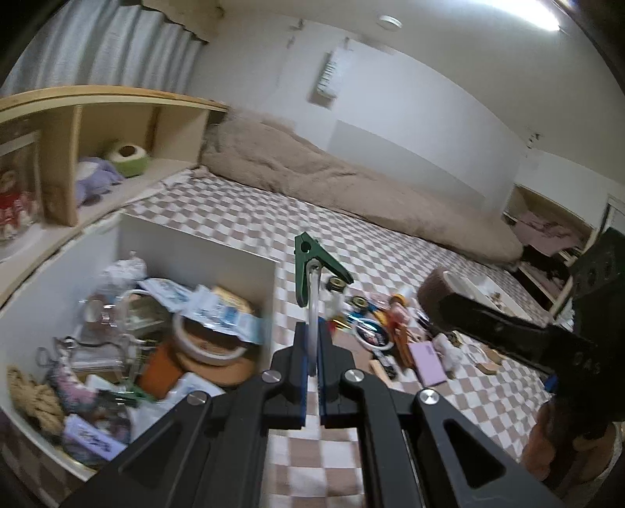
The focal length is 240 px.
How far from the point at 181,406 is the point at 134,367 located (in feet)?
0.60

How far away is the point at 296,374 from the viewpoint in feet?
0.27

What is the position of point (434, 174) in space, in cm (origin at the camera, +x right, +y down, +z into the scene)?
(76.6, -57.5, 125.8)

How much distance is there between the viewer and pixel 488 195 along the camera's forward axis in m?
1.32

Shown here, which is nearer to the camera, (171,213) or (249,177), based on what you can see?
(171,213)

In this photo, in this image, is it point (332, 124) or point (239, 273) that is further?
point (332, 124)

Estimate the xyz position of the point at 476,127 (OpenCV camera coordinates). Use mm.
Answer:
(1083, -912, 1078)

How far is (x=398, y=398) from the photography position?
0.228ft

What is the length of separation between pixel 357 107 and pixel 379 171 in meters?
0.39

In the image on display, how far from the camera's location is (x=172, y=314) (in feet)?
0.82

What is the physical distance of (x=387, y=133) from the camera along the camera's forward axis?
1.14 m

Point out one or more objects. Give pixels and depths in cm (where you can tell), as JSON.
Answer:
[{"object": "white container", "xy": [203, 250], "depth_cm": 31.1}, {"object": "wooden shelf", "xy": [117, 98]}, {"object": "checkered bedspread", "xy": [242, 219], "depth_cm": 66.1}, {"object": "green clip", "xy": [301, 277], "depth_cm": 13.5}]

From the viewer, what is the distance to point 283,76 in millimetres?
965

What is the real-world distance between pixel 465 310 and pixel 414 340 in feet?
1.27

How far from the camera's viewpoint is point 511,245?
1.10m

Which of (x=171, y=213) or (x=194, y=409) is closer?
(x=194, y=409)

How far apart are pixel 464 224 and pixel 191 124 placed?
1.42 m

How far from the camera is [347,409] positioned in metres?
0.07
